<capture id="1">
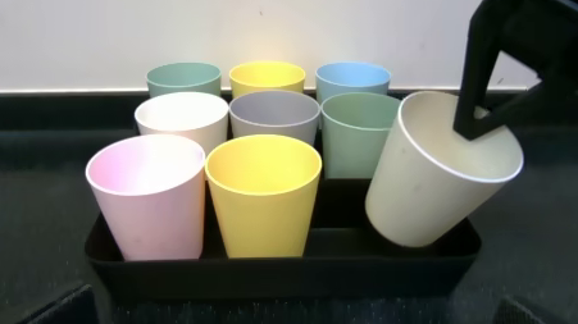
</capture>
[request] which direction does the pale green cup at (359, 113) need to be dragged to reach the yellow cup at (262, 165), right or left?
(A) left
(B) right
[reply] (A)
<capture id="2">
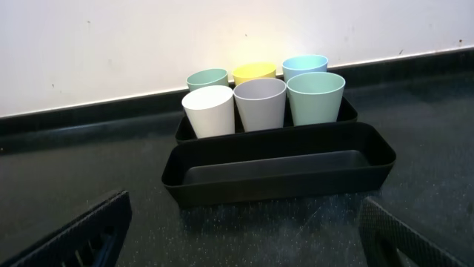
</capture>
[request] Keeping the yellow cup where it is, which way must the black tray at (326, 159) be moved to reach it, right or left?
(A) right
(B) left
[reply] (B)
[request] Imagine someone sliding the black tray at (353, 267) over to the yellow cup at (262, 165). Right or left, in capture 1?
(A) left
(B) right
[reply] (A)
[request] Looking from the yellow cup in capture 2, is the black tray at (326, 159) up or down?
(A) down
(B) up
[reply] (A)
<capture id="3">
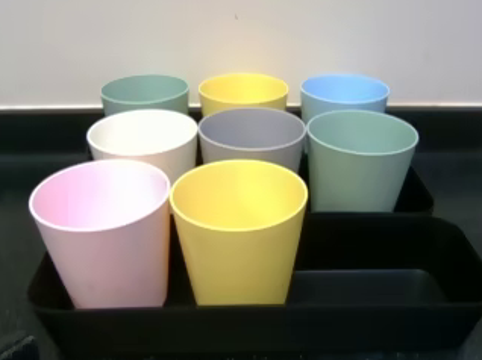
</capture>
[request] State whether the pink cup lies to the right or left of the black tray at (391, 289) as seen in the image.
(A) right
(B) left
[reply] (B)
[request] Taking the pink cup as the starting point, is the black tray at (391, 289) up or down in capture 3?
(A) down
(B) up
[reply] (A)
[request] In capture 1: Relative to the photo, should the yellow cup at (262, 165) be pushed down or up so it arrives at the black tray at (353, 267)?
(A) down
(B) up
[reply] (A)
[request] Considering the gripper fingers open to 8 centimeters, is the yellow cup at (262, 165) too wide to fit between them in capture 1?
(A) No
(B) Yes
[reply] (A)
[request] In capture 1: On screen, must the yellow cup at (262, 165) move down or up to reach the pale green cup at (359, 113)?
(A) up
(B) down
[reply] (A)
